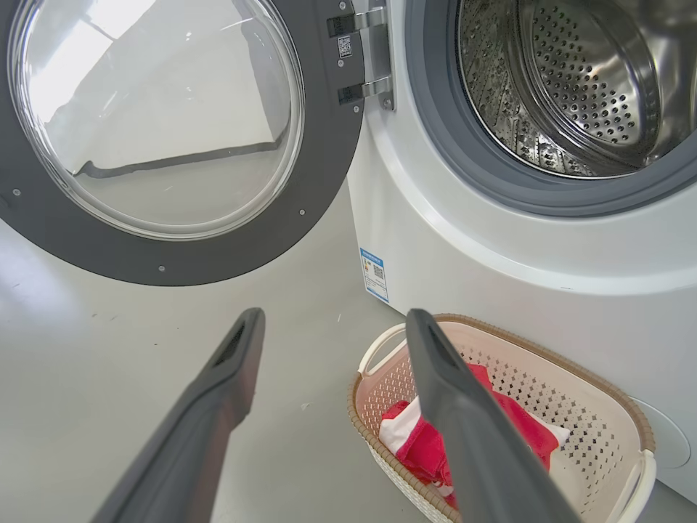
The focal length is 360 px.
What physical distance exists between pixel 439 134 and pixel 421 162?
5.0 centimetres

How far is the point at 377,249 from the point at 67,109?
1.559 ft

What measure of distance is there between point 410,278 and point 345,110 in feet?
0.95

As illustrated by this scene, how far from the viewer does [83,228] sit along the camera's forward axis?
38.9cm

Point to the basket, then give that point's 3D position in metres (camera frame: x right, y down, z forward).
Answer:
(585, 407), at (0.271, 0.167, 0.419)

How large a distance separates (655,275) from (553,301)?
0.10 m

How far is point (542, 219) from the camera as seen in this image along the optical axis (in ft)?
1.30

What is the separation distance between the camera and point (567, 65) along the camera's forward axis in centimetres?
58.1

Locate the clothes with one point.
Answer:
(540, 442)

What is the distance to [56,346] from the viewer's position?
0.78 m

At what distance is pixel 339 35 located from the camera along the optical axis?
405 mm

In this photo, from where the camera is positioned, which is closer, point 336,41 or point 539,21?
point 336,41

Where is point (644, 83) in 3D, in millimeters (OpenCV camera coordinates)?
(452, -273, 555)

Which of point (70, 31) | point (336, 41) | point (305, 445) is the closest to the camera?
point (70, 31)

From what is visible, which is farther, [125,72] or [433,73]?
[433,73]

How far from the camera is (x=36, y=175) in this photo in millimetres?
347

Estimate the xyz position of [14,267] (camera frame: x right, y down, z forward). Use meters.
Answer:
(-1.158, 0.021, 1.123)

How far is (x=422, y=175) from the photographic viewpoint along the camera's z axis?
0.50 meters

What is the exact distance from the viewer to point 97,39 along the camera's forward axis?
308mm
